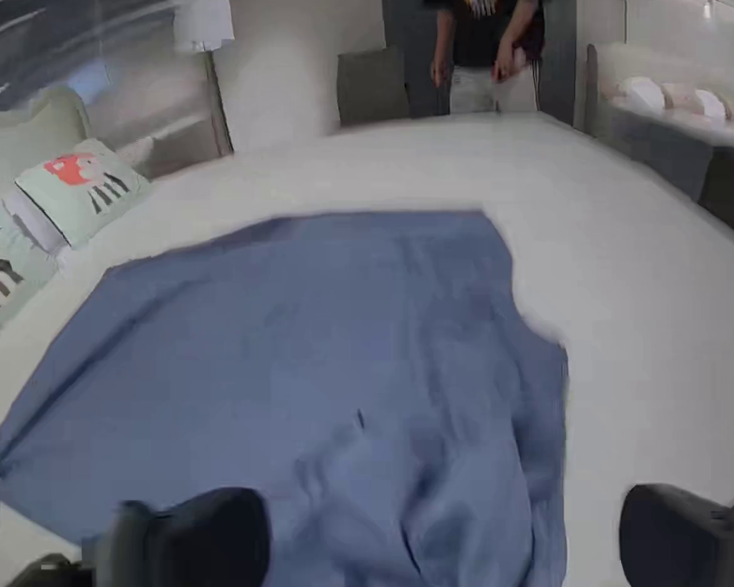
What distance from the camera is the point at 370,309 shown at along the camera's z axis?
1.031 ft

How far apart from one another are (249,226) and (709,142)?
1845 millimetres

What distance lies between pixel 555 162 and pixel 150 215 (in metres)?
0.990

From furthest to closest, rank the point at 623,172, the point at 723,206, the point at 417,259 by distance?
the point at 723,206, the point at 623,172, the point at 417,259

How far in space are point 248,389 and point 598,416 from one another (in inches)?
10.00

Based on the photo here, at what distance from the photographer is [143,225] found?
80.5 centimetres

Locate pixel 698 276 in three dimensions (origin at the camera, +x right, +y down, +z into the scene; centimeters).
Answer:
(35.0, -2.7, 26.4)

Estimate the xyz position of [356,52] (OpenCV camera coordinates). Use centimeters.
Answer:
(-12.7, -130.4, 167.9)

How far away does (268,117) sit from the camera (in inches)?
100.21

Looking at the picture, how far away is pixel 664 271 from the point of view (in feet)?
0.925

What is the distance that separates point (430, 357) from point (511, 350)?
0.198ft

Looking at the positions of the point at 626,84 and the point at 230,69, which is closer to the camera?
the point at 626,84

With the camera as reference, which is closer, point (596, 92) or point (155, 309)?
point (155, 309)

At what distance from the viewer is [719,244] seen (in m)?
0.303

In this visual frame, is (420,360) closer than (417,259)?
Yes

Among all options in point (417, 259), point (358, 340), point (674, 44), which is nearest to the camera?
point (358, 340)

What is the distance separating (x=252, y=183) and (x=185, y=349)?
1.936 feet

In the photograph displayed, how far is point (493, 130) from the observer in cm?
91.2

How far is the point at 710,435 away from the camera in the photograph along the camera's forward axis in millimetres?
141

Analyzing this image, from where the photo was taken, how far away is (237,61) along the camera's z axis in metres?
2.318

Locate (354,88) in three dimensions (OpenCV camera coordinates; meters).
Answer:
(-0.117, -1.098, 1.736)

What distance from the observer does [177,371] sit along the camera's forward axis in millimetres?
302

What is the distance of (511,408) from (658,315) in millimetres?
175
